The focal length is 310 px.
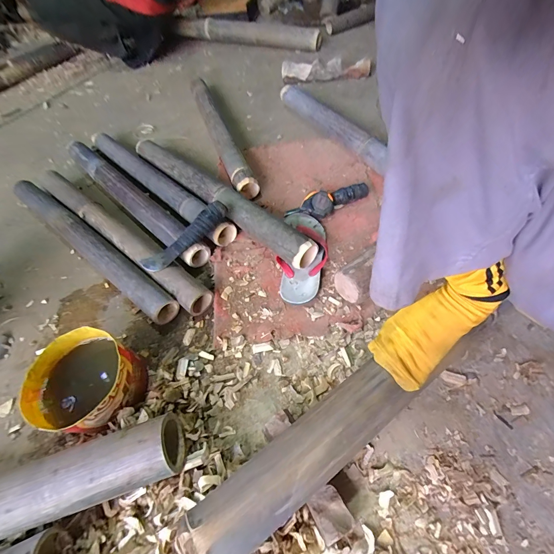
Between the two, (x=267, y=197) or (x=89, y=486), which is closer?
(x=89, y=486)

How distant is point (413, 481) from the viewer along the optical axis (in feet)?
1.400

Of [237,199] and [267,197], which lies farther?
[267,197]

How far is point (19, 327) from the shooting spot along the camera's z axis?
0.627 meters

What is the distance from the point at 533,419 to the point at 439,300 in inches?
9.51

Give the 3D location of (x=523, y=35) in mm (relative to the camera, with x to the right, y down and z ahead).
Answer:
(106, -104, 132)

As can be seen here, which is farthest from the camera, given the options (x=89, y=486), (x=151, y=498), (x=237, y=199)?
(x=237, y=199)

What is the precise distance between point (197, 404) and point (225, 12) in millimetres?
1413

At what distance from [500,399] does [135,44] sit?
1.689 meters

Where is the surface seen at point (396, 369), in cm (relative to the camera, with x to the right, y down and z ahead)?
(15.7, 12.1, 40.3)

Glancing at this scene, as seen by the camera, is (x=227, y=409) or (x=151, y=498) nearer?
(x=151, y=498)

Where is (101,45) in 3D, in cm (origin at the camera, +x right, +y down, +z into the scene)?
(-72.9, -96.3, 127.8)

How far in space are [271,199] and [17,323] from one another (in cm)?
60.4

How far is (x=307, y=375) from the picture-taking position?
519 millimetres

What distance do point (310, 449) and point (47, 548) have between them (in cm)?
37.1

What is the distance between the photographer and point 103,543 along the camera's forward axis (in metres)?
0.409

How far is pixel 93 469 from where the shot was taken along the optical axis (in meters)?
0.387

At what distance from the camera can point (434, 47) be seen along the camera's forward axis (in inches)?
5.68

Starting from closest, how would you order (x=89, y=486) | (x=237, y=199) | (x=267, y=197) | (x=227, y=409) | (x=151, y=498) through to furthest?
(x=89, y=486), (x=151, y=498), (x=227, y=409), (x=237, y=199), (x=267, y=197)

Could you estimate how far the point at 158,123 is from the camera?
0.998 metres

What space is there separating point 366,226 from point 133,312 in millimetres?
521

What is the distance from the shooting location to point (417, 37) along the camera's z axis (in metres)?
0.147

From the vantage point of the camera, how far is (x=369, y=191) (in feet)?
2.341
